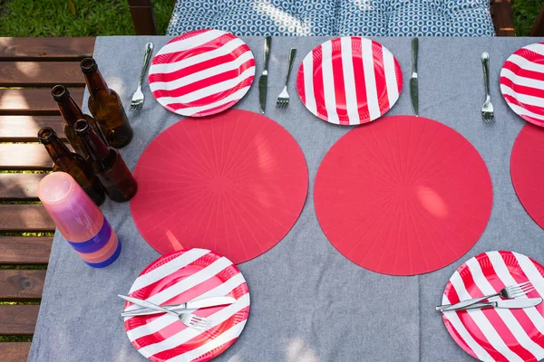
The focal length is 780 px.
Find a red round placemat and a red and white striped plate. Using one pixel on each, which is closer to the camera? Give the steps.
Red round placemat: pixel (403, 195), depth ≈ 151.8 cm
Red and white striped plate: pixel (201, 72), depth ≈ 169.6 cm
Compare the depths: 151.8 < 169.6
Closer: red round placemat
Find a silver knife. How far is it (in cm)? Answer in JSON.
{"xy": [183, 306], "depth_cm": 142.3}
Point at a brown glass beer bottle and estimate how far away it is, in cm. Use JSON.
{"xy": [106, 107], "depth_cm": 157.7}
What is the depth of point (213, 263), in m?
1.469
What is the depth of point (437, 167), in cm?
154.6
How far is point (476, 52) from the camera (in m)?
1.676
